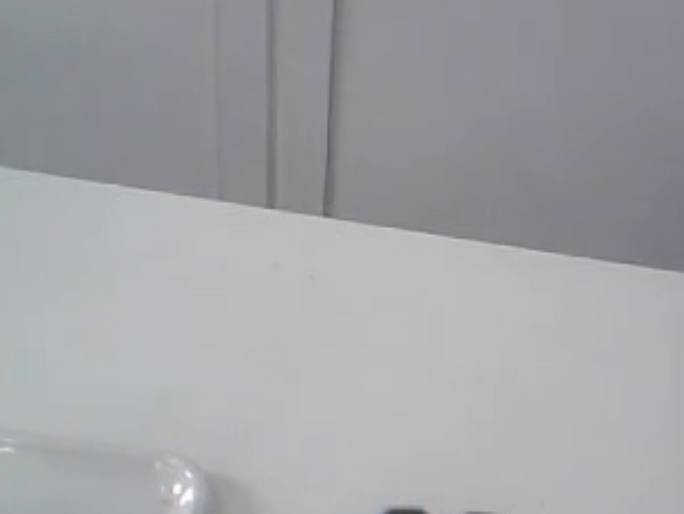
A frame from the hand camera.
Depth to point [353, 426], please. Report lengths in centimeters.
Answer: Depth: 58.9 centimeters.
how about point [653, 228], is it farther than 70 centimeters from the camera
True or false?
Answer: true
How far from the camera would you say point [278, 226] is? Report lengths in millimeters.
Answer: 758 millimeters.
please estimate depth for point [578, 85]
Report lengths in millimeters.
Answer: Approximately 995 millimeters.
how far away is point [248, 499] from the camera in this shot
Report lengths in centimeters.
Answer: It's about 54.5 centimeters away.
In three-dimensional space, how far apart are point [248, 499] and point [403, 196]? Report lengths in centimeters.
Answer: I get 59.8 centimeters.
